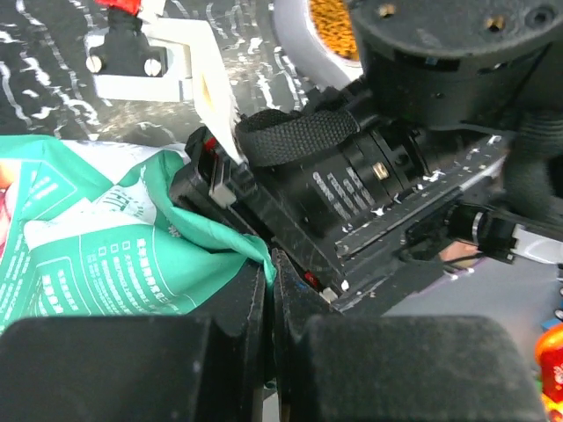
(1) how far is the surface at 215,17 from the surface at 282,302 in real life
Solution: Approx. 15.8 in.
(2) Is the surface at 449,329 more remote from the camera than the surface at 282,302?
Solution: No.
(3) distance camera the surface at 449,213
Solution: Approx. 22.2 in.
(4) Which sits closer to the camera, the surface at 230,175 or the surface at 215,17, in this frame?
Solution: The surface at 230,175.
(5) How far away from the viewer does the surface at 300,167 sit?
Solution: Approx. 5.7 in.
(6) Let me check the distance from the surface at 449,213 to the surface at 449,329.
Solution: Approx. 23.4 in.
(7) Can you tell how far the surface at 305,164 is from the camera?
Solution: Approx. 5.7 in.
